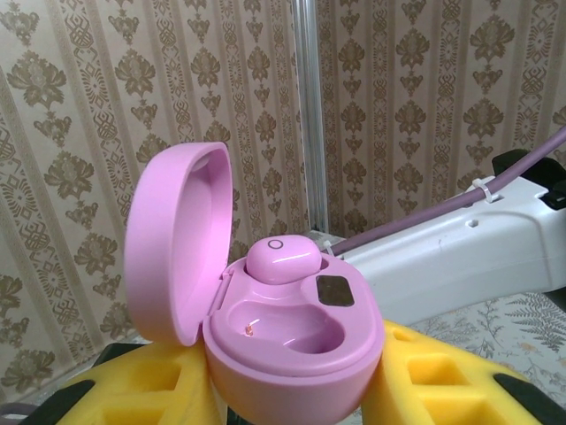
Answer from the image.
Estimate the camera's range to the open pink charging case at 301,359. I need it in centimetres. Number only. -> 6.1
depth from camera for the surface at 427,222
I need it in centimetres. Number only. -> 20.5
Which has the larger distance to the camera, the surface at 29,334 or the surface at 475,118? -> surface at 475,118
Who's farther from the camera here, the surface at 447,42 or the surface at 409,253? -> surface at 447,42
